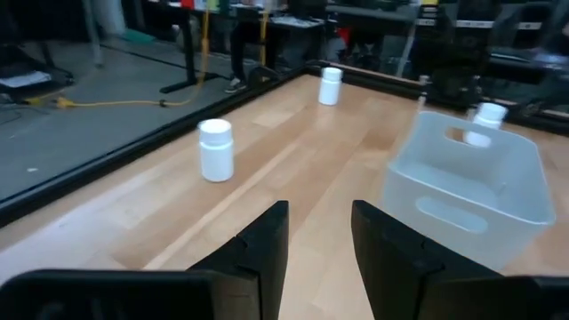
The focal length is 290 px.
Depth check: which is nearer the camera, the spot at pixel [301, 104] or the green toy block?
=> I can't tell, because I don't see any green toy block.
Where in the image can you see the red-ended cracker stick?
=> I can't see the red-ended cracker stick here.
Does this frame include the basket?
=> yes
